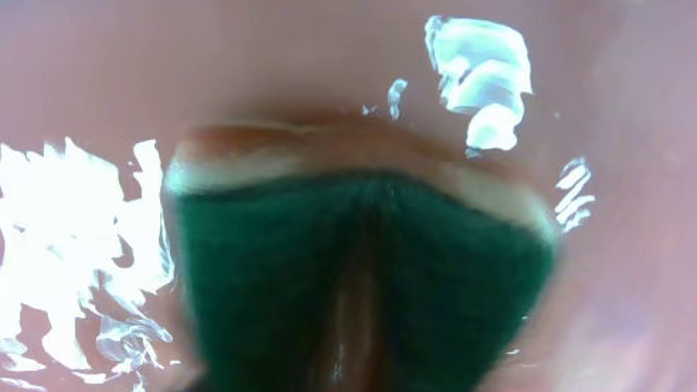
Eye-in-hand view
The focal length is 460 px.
The camera is separated from the sponge at column 258, row 275 by 9 cm.
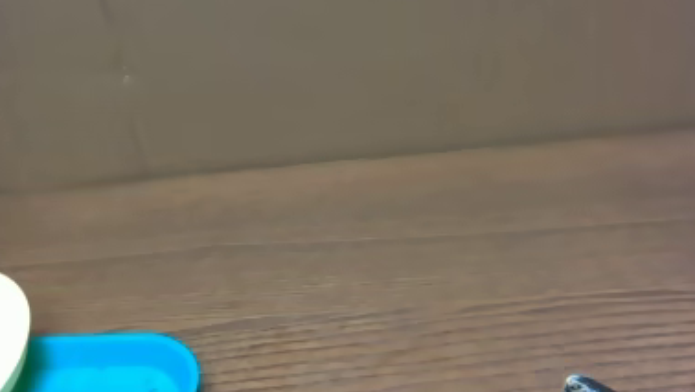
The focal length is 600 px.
The camera is separated from the surface at column 420, row 181 by 58 cm.
